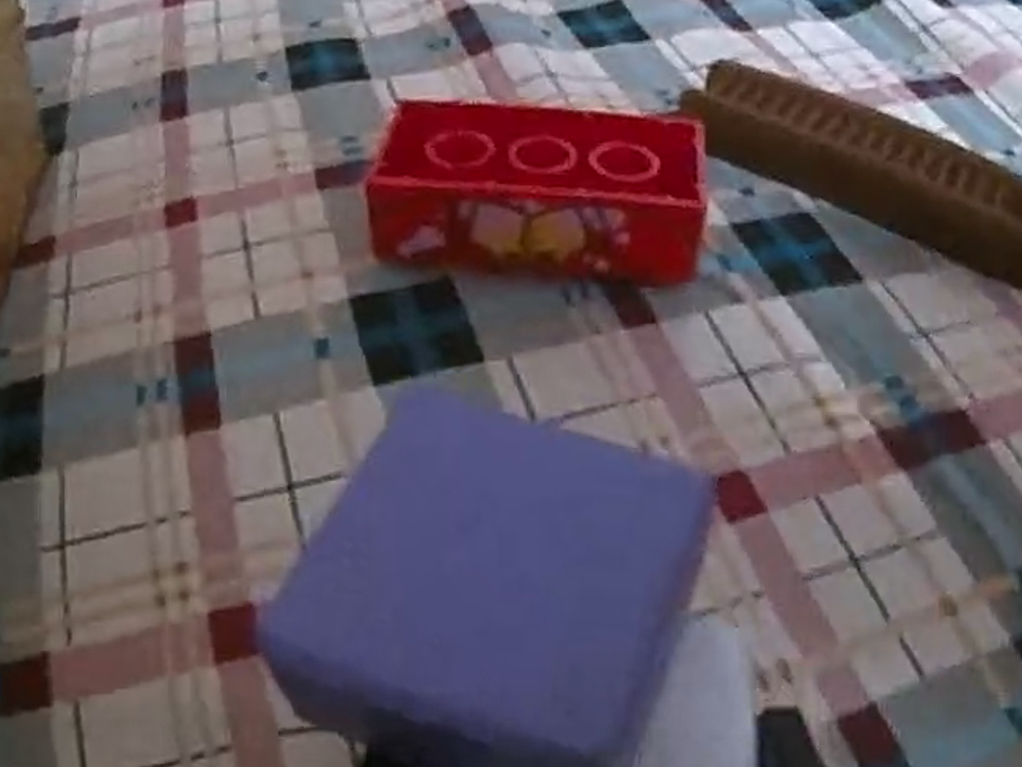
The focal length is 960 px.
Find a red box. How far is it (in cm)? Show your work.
Pixel: (474, 181)
Edges: (369, 179), (704, 202)
Apparent size = sqrt((704 - 369)^2 + (202 - 179)^2) = 336 px
Real size: about 6.1 cm
Depth = focal length * real size / apparent size = 960 * 6.1 / 336 = 17.4 cm
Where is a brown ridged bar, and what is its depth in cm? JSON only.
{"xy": [771, 124], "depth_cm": 20.4}
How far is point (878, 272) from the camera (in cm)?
19.6
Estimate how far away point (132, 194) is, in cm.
19.7
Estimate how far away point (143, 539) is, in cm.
14.4
